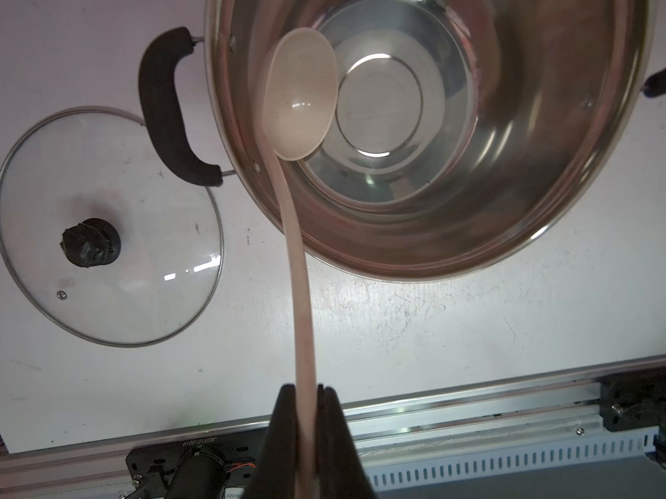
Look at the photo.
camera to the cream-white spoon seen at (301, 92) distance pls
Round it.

Its depth is about 21 cm.

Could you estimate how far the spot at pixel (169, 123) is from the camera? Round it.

The camera is 16 cm from the spot at pixel (169, 123).

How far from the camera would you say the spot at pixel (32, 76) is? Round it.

Estimated at 25 cm.

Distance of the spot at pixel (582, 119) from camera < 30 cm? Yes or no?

Yes

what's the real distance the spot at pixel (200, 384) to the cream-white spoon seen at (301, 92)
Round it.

Approximately 34 cm.

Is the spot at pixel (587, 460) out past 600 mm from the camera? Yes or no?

No

